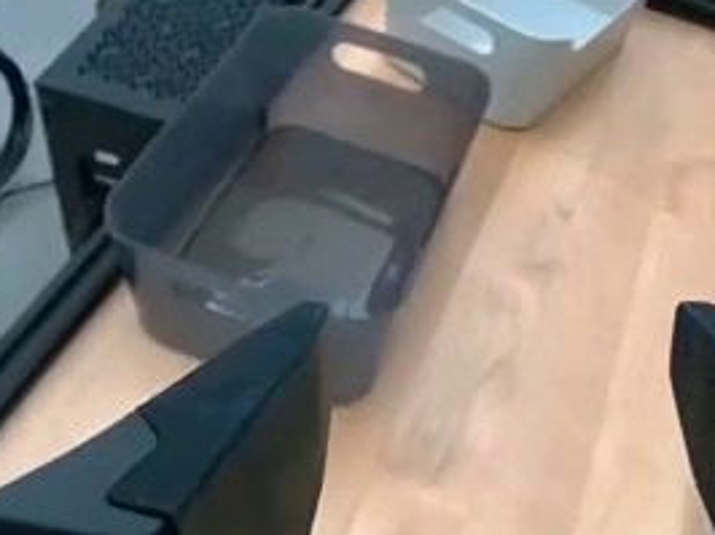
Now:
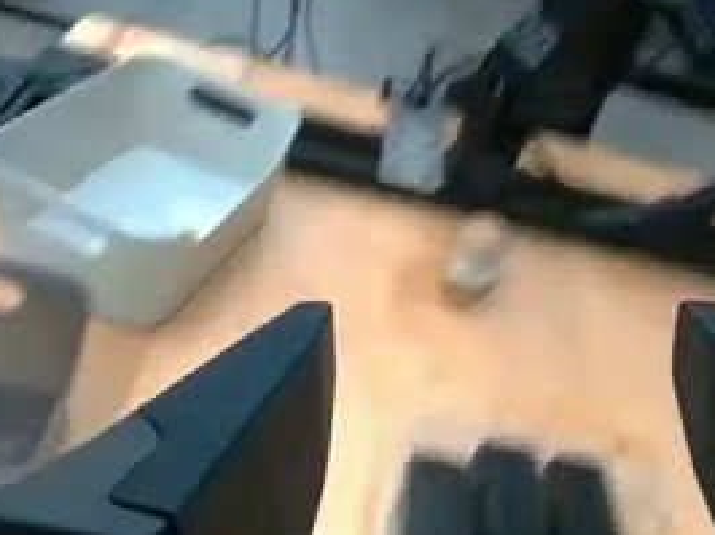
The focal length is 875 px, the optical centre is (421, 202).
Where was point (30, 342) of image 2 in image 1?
[431, 124]
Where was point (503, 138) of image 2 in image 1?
out of view
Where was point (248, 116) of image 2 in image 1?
out of view
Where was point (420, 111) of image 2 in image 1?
out of view
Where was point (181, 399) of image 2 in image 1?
on the gripper
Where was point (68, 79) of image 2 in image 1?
out of view
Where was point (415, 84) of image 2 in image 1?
out of view
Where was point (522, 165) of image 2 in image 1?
out of view
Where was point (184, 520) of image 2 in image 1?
on the gripper
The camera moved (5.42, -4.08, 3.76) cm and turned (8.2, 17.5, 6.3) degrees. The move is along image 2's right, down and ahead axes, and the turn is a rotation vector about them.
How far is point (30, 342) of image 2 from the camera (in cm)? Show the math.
In image 1: (431, 124)
Lens distortion: small
Without the rotation = (431, 124) rotated by (-8.2, -17.5, -6.3) degrees = (154, 264)
Parallax in x = 154 − 30 = 124 px
Pixels from centre = 154 − 421 = -267 px
Depth = (focal length × move right − pixels from centre × move ahead) / parallax = (875 × 5.42 − (-267) × 3.76) / 124 = (4742.5 − (-1003.92)) / 124 = 5746.42 / 124 = 46.3 cm
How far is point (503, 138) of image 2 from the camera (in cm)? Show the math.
In image 1: out of view, so can't triangulate
Depth ≈ 74.1 cm
